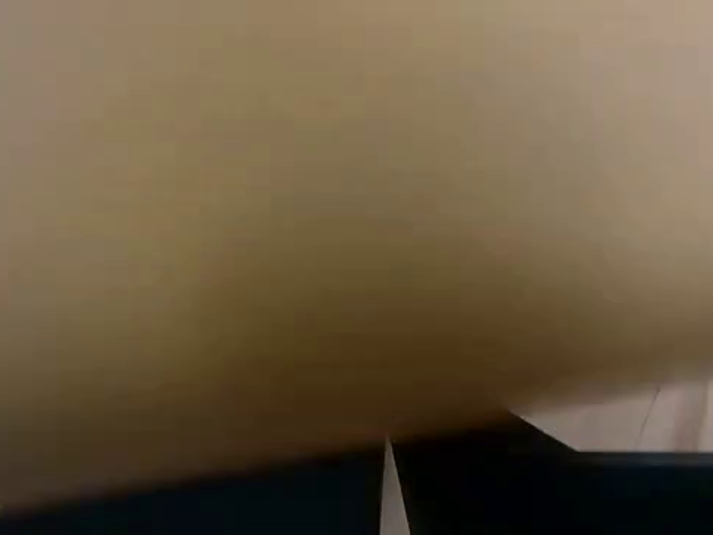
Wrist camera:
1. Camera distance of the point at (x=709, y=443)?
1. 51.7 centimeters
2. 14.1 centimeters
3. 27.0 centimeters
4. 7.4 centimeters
2.
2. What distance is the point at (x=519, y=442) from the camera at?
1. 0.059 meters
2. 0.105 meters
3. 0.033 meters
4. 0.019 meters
1.
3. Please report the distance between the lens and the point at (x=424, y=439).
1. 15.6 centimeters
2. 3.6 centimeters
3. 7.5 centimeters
3.
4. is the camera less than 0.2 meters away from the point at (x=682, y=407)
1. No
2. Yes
2.
